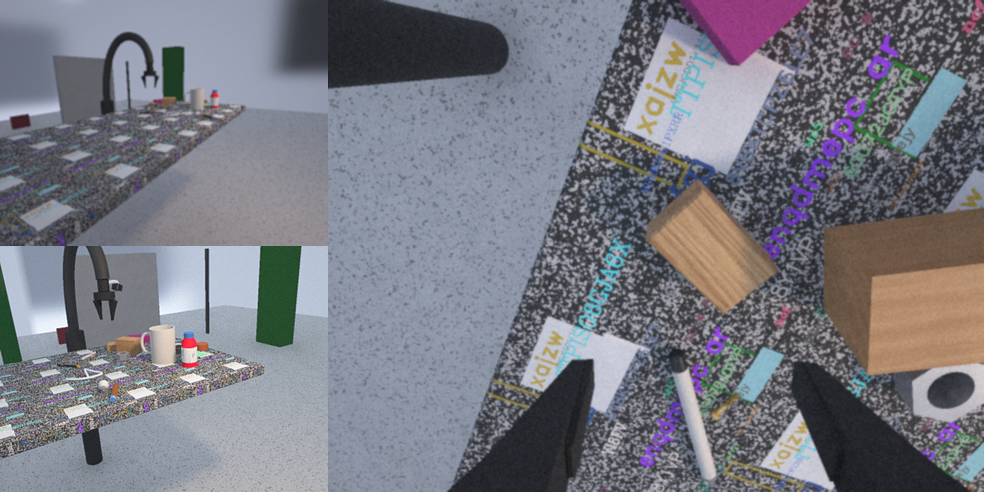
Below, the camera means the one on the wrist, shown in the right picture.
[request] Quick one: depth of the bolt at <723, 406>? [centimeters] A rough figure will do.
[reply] Around 26 centimeters.
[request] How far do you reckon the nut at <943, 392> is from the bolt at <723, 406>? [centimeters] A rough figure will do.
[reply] The distance is about 12 centimeters.
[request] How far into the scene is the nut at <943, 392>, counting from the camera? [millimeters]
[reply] Looks like 248 millimeters.
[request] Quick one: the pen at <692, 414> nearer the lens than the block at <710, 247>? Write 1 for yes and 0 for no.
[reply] 0
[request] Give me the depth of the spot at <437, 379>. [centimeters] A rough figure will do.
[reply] 113 centimeters, roughly.
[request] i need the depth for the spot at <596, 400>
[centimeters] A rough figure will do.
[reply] Around 26 centimeters.
